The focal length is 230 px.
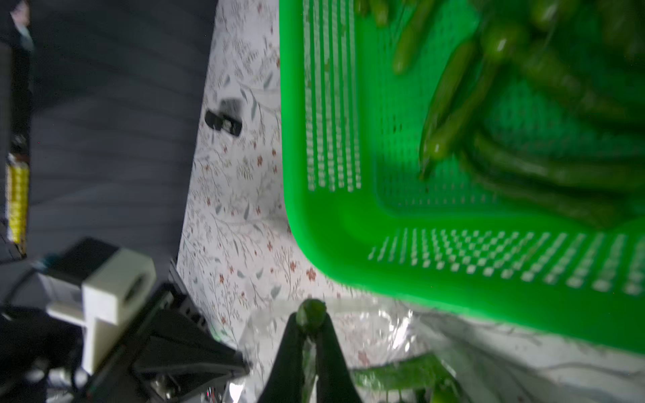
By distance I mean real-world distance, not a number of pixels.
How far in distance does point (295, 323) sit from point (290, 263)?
0.821 feet

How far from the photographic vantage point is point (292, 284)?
325 millimetres

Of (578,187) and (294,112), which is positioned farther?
(294,112)

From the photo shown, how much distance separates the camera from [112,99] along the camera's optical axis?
46.6 centimetres

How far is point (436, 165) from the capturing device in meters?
0.199

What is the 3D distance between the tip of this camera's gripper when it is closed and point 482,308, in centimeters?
8.0

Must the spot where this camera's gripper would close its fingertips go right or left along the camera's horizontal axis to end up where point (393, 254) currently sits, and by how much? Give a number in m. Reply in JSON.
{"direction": "right", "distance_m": 0.057}

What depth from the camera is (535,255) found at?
12.3 centimetres

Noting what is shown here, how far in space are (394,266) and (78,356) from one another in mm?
242

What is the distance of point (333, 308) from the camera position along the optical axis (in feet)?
0.904

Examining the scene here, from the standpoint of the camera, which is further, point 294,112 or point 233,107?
point 233,107

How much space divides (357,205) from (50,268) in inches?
8.44

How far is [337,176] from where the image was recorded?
0.215 meters

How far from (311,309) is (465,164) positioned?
0.537 feet

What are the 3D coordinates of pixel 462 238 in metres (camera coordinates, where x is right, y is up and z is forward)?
(0.104, -0.027, 0.156)

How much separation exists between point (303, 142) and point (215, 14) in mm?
538

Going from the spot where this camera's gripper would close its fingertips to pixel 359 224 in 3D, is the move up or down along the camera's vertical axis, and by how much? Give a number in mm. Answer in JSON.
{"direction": "up", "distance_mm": 28}

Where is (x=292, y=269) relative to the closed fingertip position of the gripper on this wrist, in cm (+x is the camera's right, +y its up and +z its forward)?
(-2.9, -4.6, 23.1)

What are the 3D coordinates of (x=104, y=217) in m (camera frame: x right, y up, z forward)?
(-0.483, -0.043, 0.525)

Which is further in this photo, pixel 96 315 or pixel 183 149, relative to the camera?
pixel 183 149

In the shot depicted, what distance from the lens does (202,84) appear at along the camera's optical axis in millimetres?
563

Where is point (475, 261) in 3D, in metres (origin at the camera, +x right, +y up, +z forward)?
(0.095, -0.034, 0.131)

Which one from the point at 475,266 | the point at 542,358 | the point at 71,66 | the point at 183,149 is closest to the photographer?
the point at 475,266

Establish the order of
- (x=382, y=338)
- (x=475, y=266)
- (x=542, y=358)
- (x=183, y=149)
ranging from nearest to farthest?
(x=475, y=266) → (x=542, y=358) → (x=382, y=338) → (x=183, y=149)

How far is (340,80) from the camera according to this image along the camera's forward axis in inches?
9.01

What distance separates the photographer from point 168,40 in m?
0.494

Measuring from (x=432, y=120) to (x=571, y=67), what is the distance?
77 millimetres
